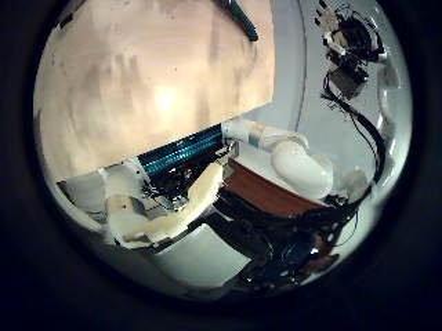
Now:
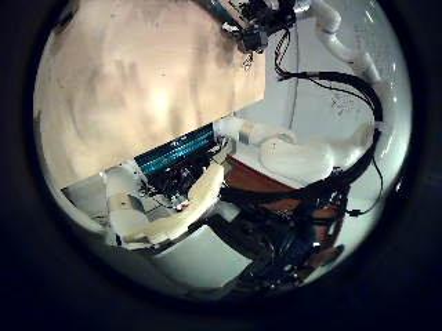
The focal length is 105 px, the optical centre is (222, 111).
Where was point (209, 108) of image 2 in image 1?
[218, 108]
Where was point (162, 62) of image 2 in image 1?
[171, 57]
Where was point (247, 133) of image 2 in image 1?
[258, 135]
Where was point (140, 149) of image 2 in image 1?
[143, 148]
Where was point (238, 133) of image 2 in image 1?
[247, 135]
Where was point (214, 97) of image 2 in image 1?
[224, 97]
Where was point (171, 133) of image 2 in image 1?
[178, 133]
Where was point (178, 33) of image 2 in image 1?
[190, 28]
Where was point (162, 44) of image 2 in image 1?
[172, 39]
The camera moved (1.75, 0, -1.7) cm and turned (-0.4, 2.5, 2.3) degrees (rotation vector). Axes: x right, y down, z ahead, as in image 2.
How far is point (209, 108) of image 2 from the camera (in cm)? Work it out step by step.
Match in image 1: (218, 108)
Lens distortion: small
Corrected for the turn = (218, 108) rotated by (0.4, -2.5, -2.3) degrees = (213, 108)
Shift in x = 213 - 209 = 4 px, too small to triangulate
Estimated depth ≈ 37.0 cm
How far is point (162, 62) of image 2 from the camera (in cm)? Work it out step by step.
Match in image 1: (171, 57)
Lens distortion: too large to triangulate
Estimated depth ≈ 22.4 cm
